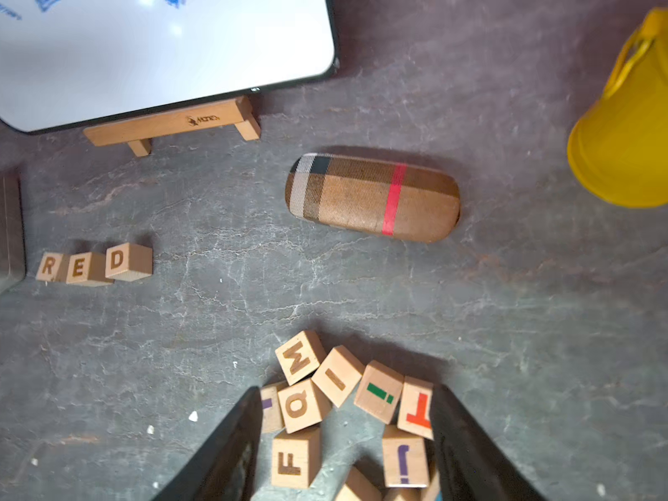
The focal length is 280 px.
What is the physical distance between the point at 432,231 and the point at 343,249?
87 millimetres

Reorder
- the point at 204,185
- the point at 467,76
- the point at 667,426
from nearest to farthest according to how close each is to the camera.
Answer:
the point at 667,426 → the point at 467,76 → the point at 204,185

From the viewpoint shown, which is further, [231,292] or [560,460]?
[231,292]

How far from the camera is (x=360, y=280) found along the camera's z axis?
0.870ft

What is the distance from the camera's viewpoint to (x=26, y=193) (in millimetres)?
420

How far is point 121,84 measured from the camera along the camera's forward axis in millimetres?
299

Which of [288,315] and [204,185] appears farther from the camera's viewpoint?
[204,185]

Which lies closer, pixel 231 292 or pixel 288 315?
pixel 288 315

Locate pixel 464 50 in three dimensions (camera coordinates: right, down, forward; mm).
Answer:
(139, -198, 290)

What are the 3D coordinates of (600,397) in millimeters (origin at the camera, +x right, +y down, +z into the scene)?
(195, 100, 199)

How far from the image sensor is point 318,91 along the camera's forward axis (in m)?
0.327

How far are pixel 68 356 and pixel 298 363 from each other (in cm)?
29.4

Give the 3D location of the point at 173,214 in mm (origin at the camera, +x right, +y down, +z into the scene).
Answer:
(-191, -40, 343)

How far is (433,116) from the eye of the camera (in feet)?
0.928

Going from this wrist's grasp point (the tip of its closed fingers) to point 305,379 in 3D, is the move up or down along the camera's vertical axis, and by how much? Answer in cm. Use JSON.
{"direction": "down", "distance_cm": 4.8}

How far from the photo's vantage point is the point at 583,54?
0.256 m

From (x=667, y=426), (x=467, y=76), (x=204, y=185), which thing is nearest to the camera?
(x=667, y=426)

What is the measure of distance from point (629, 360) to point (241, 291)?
1.077 feet

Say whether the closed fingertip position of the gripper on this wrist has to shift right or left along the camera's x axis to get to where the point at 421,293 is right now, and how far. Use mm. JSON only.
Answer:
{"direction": "right", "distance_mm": 74}

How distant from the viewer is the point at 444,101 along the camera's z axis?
28.3 cm

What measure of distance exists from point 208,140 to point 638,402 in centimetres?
46.6

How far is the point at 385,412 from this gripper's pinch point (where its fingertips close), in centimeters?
13.2

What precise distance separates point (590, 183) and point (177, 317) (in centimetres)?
40.8

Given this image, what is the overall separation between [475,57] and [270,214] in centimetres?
26.4

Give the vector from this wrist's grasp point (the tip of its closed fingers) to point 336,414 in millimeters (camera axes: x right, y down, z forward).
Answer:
(-2, 82, 149)

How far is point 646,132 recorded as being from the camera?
0.167m

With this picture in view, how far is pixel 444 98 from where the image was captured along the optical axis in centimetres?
28.4
